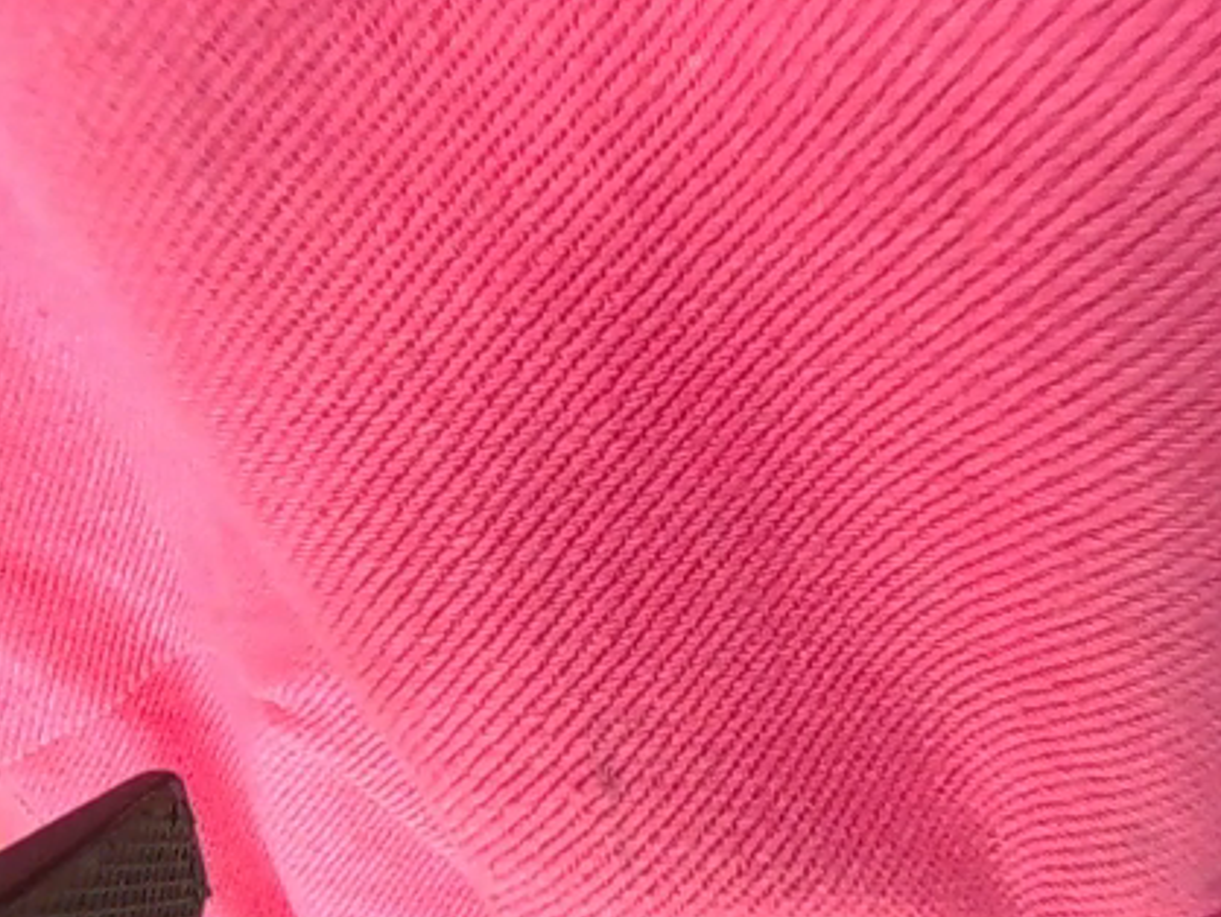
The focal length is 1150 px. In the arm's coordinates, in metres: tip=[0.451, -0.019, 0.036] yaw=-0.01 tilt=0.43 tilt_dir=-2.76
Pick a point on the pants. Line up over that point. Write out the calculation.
Pants: at (760, 313)
Spot straight below the gripper: (745, 834)
Offset right in the image ≈ -0.001 m
Offset up in the image ≈ 0.045 m
Image right, in the arm's axes = (cos(yaw), sin(yaw)) = (cos(-0.01), sin(-0.01)) = (1.000, -0.010)
Image up, in the arm's axes = (-sin(yaw), cos(yaw)) = (0.010, 1.000)
Move = offset right * image right + offset up * image up = -0.001 * (1.000, -0.010) + 0.045 * (0.010, 1.000) = (-0.001, 0.045) m
New position = tip + move = (0.451, -0.019) + (-0.001, 0.045) = (0.450, 0.026) m
Distance to move = sqrt((-0.001)^2 + 0.045^2) = 0.045 m
Lined up to begin with (within 0.02 m)? 0.045 >= 0.02, so no
